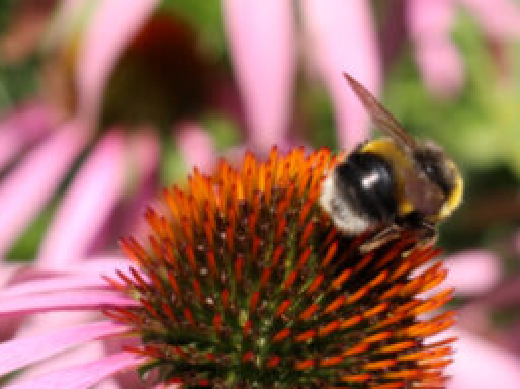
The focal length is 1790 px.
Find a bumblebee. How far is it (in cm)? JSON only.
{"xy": [391, 183], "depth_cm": 17.6}
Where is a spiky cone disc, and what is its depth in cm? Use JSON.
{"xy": [286, 317], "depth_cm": 17.4}
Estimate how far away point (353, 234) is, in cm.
17.4
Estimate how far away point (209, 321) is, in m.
0.174
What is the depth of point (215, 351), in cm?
17.3
